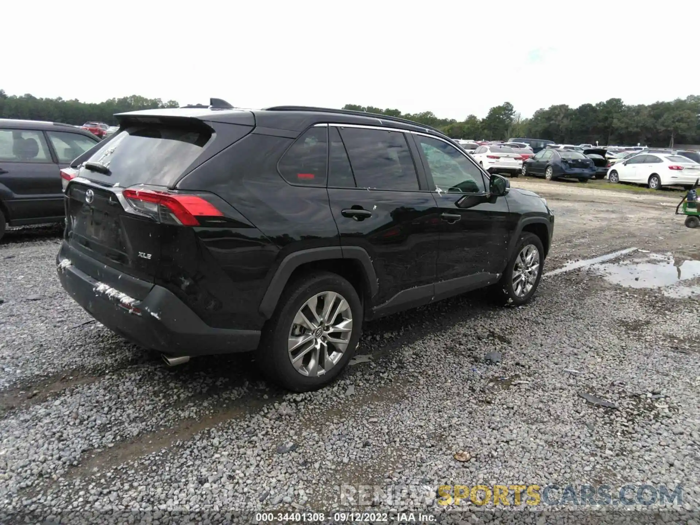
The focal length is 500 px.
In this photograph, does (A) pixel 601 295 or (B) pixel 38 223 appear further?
(B) pixel 38 223

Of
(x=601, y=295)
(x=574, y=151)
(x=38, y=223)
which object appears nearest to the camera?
(x=601, y=295)

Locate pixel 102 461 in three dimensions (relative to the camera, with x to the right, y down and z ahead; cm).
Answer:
(-130, 105, 261)

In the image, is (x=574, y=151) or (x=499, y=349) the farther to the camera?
(x=574, y=151)

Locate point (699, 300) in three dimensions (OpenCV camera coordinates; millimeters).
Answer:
(4143, 451, 5895)

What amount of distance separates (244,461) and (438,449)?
109cm

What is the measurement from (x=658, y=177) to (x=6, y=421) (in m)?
23.3

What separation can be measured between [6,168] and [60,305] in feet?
11.3

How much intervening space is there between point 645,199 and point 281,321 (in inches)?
684

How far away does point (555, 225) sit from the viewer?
10.9 metres

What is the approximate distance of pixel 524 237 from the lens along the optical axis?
5230 millimetres

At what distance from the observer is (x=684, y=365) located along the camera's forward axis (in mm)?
4082

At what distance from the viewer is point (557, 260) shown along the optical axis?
7719 millimetres

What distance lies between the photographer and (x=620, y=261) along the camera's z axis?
25.6 ft

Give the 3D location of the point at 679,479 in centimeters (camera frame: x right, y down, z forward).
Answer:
(178, 117, 269)

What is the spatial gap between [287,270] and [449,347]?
1.89 m

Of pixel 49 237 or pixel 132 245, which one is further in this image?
pixel 49 237

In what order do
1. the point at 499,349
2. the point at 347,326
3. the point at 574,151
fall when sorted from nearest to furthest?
the point at 347,326 < the point at 499,349 < the point at 574,151

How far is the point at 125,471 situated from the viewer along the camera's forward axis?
2.55 meters

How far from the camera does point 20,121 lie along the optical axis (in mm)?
7336

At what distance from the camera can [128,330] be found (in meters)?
2.88

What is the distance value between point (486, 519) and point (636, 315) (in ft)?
12.6

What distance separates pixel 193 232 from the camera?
8.78 ft
